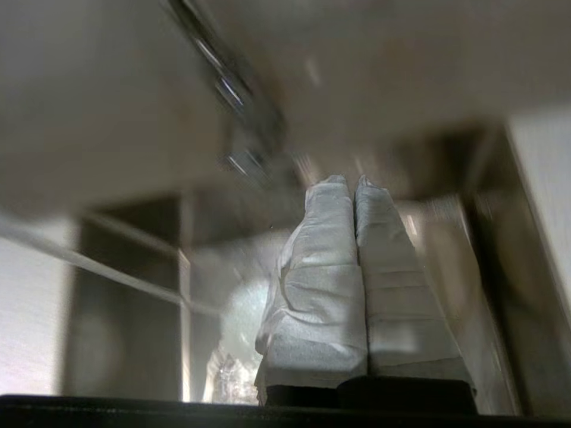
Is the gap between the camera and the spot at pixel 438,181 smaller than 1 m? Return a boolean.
True
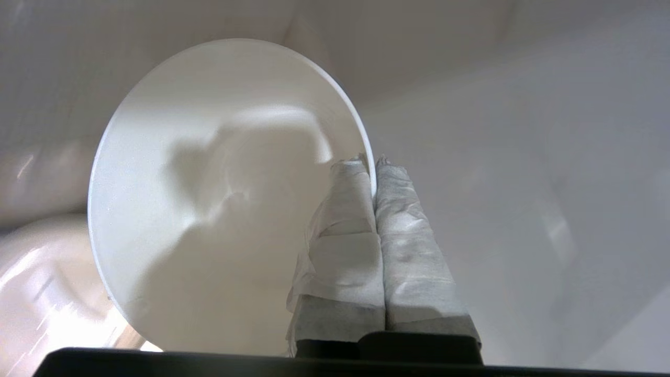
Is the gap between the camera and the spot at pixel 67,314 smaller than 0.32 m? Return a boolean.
False
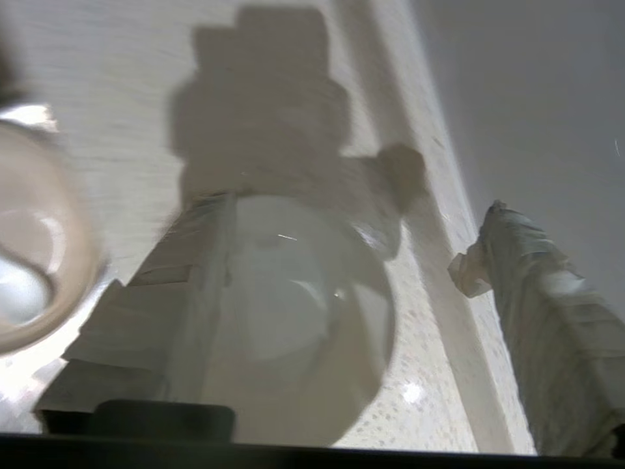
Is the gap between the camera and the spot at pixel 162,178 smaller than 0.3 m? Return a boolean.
True
